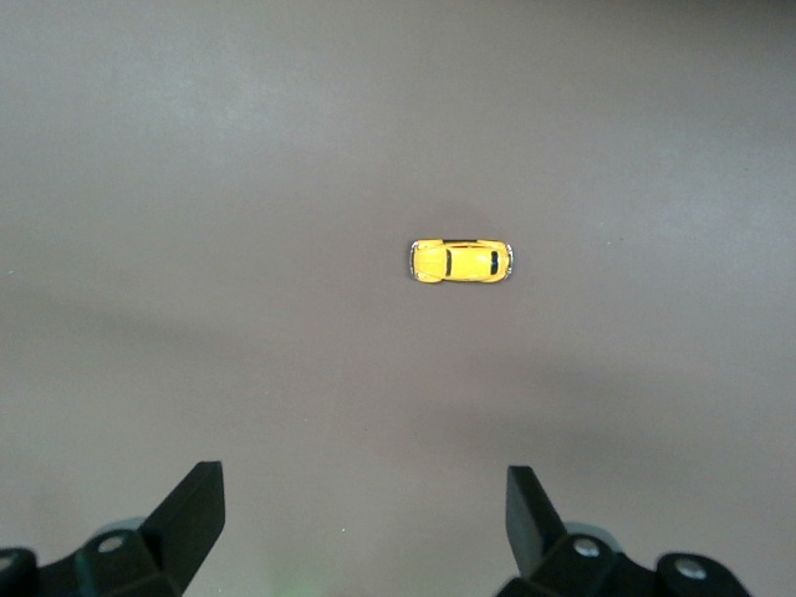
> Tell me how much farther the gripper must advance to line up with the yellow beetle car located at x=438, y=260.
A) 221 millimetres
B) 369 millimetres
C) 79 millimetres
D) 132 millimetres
B) 369 millimetres
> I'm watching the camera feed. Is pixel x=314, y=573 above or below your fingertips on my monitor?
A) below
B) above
A) below
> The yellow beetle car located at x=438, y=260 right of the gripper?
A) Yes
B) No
A) Yes
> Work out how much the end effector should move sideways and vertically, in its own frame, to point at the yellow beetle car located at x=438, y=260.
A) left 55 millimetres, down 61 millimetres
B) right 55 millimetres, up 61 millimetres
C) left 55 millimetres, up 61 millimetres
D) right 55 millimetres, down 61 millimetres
B) right 55 millimetres, up 61 millimetres
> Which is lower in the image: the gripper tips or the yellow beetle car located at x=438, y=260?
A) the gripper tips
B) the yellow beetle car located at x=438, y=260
A) the gripper tips
